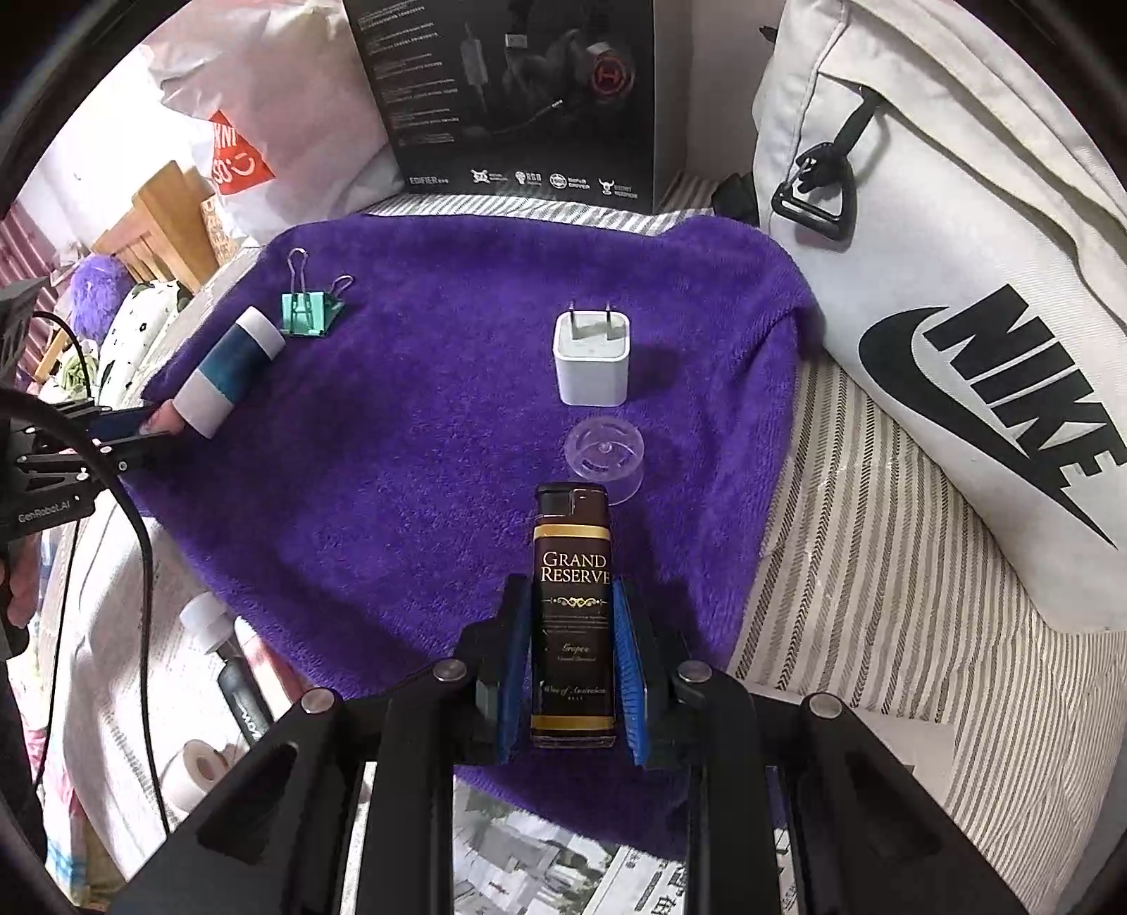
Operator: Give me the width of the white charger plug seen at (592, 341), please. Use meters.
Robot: ~0.027 m
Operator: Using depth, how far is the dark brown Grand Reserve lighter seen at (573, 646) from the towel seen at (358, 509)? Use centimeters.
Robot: ~10.8 cm
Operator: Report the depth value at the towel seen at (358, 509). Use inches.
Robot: ~6.4 in
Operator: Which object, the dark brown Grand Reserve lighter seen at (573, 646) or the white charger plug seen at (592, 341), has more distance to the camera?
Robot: the white charger plug
